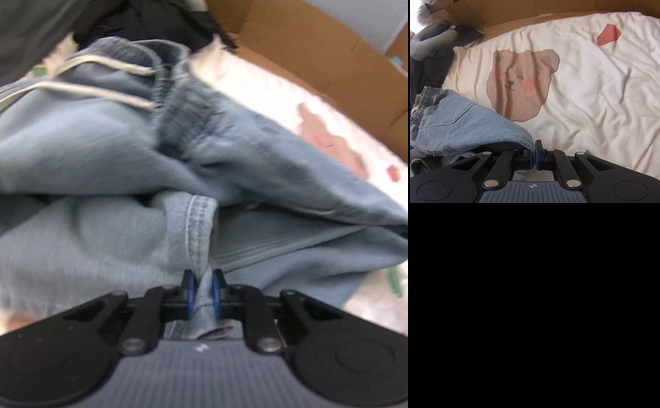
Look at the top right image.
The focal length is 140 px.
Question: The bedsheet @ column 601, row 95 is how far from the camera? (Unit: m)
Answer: Around 0.211m.

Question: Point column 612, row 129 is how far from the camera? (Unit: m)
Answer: Around 0.181m.

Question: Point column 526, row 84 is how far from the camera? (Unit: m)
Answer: Around 0.280m.

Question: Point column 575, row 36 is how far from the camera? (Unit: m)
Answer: Around 0.291m.

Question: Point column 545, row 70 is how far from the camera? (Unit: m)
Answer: Around 0.279m.

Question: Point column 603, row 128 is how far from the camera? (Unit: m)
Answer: Around 0.188m.

